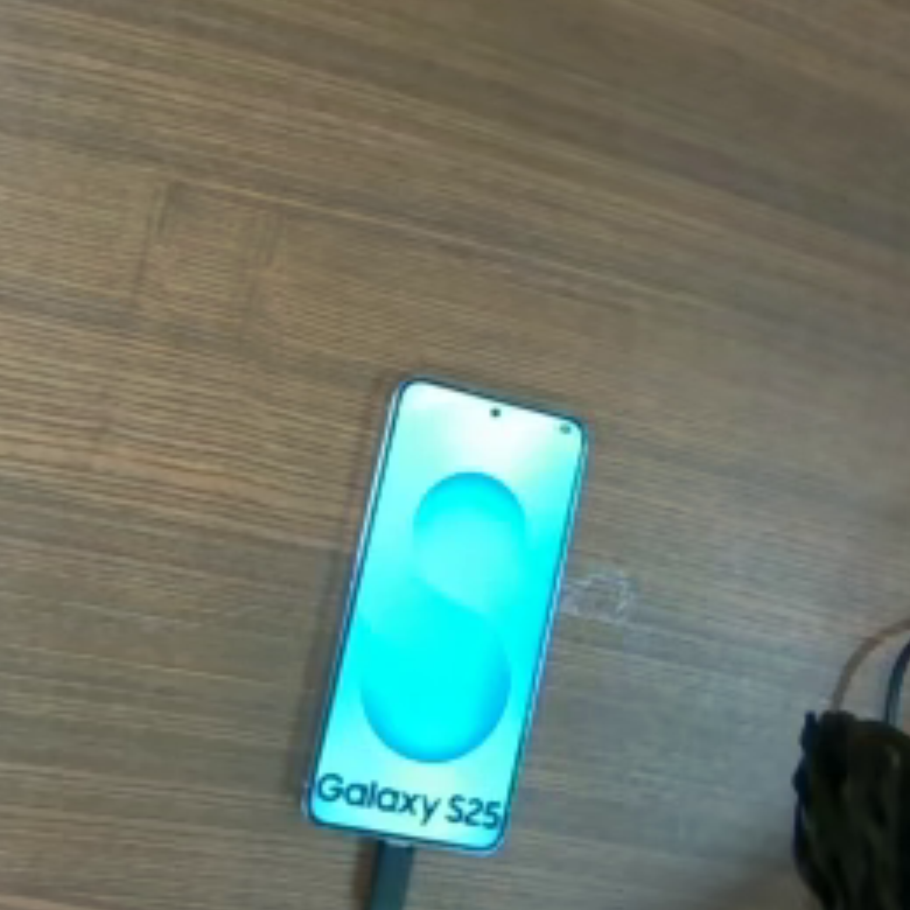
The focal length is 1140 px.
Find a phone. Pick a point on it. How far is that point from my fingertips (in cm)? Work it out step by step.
Where the fingertips would meet: pixel (278, 772), depth ≈ 9.5 cm
Phone: pixel (477, 474), depth ≈ 37.5 cm
Forward = object depth - fingertip depth = 37.5 - 9.5 = 28.0 cm
Right of the fingertips ≈ 6.3 cm
Down from the fingertips ≈ 0.0 cm
Straight-line distance = sqrt(forward^2 + right^2 + down^2) = sqrt(28.0^2 + 6.3^2 + 0.0^2) = 28.7 cm
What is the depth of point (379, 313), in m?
0.379
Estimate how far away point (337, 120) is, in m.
0.378
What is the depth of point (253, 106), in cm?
37.1
